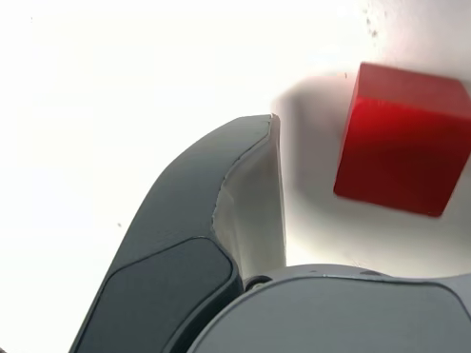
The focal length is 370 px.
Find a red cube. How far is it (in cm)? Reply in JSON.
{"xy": [414, 124], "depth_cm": 11.8}
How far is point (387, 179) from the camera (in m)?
0.129
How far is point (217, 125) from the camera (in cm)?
18.1
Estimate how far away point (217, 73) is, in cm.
16.7
